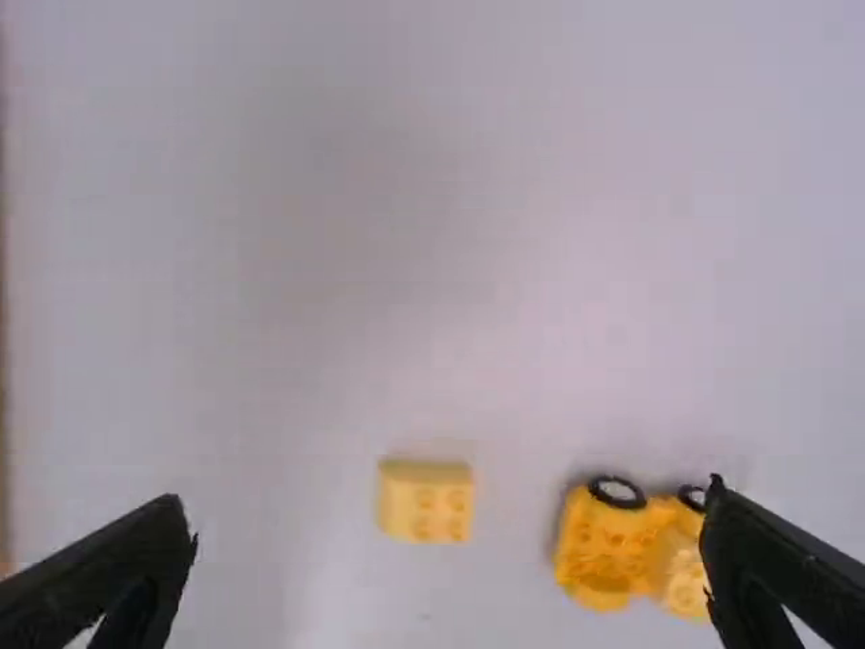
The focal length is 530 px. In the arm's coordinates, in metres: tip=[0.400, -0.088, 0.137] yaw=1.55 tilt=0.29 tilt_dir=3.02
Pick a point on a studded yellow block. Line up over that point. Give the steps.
Studded yellow block: pixel (425, 502)
Spot straight below the gripper: (435, 345)
Error right in the picture ≈ -0.005 m
Error up in the picture ≈ -0.074 m
Picture right, in the arm's axes = (cos(yaw), sin(yaw)) = (cos(1.55), sin(1.55)) = (0.021, 1.000)
Picture up, in the arm's axes = (-sin(yaw), cos(yaw)) = (-1.000, 0.021)
Move = error right * picture right + error up * picture up = -0.005 * (0.021, 1.000) + (-0.074) * (-1.000, 0.021) = (0.074, -0.007) m
New position = tip + move = (0.400, -0.088) + (0.074, -0.007) = (0.474, -0.095) m
Length of the move = sqrt(0.074^2 + (-0.007)^2) = 0.074 m
Lined up before the move (within 0.02 m)? 0.074 >= 0.02, so no
